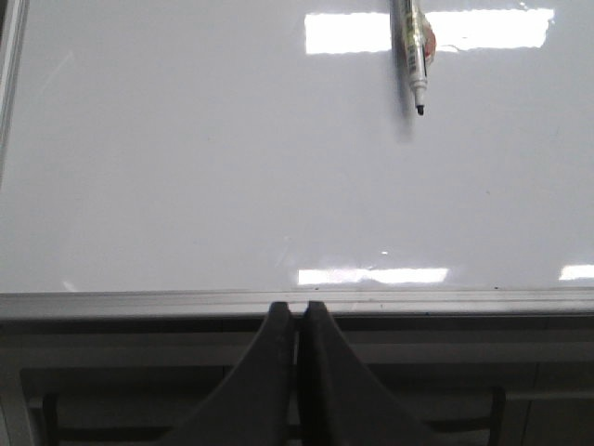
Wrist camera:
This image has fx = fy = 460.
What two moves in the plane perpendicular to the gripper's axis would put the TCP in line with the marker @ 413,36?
9.7 centimeters to the right and 6.8 centimeters up

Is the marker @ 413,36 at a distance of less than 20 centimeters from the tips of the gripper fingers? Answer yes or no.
No

